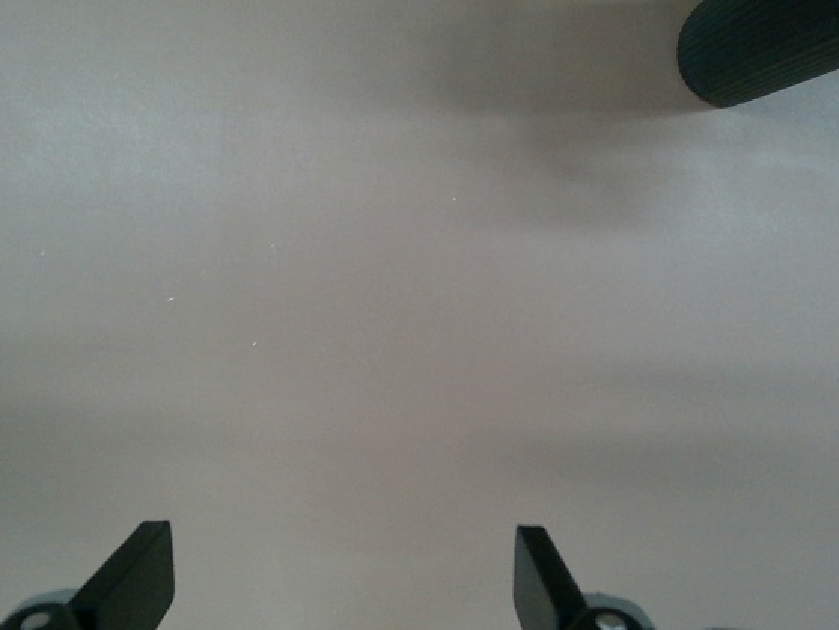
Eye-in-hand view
| jaw tip to the black ribbed cylinder seen at (781, 24) distance | 41 cm. |
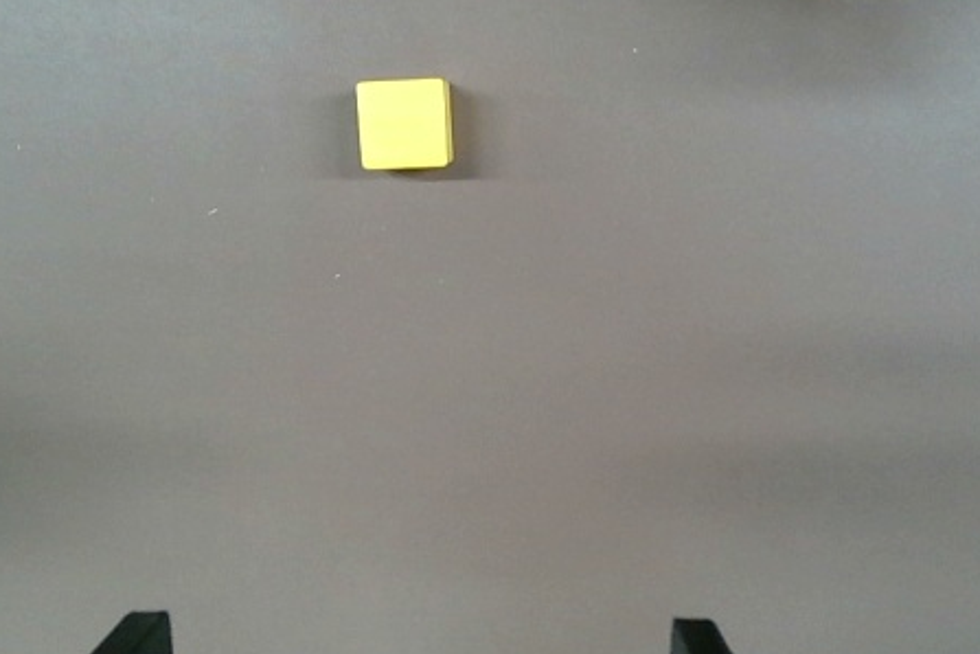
| jaw tip to the yellow block seen at (404, 113) distance | 37 cm. |
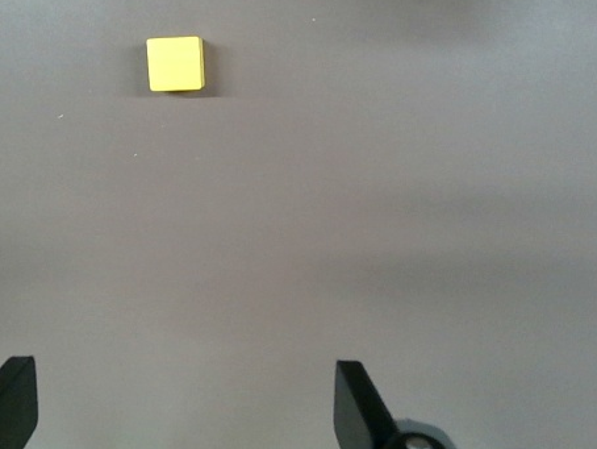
| jaw tip to the yellow block seen at (175, 57) distance | 37 cm. |
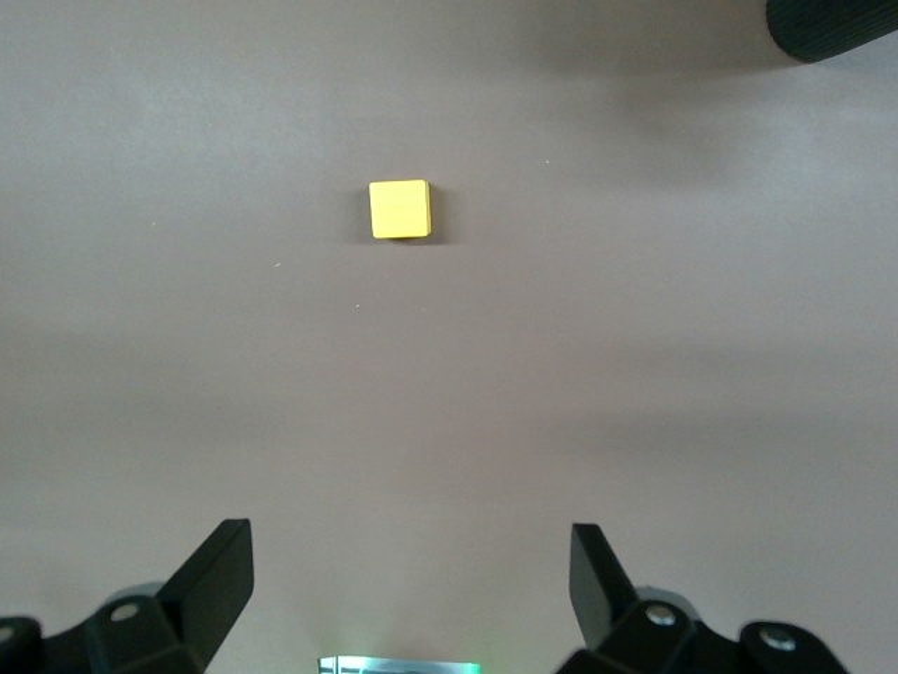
| jaw tip to the yellow block seen at (400, 202) distance | 37 cm. |
